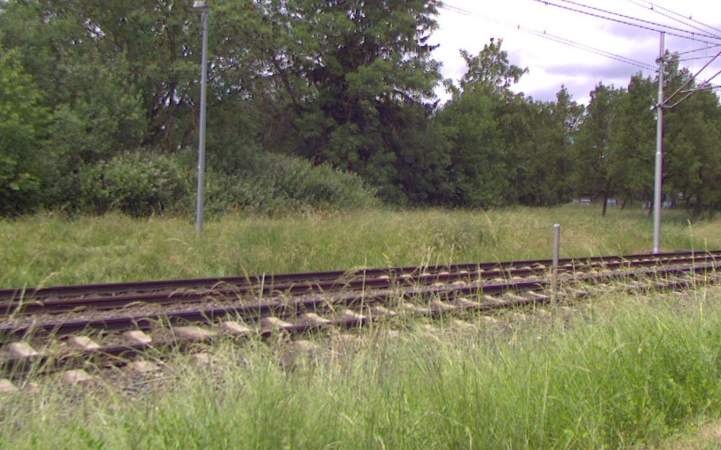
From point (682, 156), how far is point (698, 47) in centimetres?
1735

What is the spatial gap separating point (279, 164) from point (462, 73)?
26861mm

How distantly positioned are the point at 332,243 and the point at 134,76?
1483cm

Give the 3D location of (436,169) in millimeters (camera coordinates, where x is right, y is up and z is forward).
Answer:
(4463, 3164, 44158)

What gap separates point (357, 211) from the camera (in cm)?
2981

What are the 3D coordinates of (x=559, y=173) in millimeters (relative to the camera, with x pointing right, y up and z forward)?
(17556, 4394, 66693)

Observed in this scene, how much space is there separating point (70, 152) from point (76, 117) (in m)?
1.10

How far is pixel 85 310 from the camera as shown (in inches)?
392

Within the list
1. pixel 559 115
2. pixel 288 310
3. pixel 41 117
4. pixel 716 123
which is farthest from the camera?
pixel 559 115

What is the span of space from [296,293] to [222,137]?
19.9 metres

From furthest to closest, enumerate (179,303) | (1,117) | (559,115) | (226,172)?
1. (559,115)
2. (226,172)
3. (1,117)
4. (179,303)

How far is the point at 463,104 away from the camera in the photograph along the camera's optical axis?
5065 cm

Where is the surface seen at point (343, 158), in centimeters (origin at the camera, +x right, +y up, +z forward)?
(-95, 340, 3973)

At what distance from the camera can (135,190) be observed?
78.7 ft

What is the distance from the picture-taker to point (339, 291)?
1277 cm

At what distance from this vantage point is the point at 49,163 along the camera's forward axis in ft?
77.8

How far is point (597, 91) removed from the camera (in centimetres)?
5560

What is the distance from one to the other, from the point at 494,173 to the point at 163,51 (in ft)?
89.1

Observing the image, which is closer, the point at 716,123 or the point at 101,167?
the point at 101,167

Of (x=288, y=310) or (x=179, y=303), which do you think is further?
(x=179, y=303)

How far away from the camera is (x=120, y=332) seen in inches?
335

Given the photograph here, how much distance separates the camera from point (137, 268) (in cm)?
1603
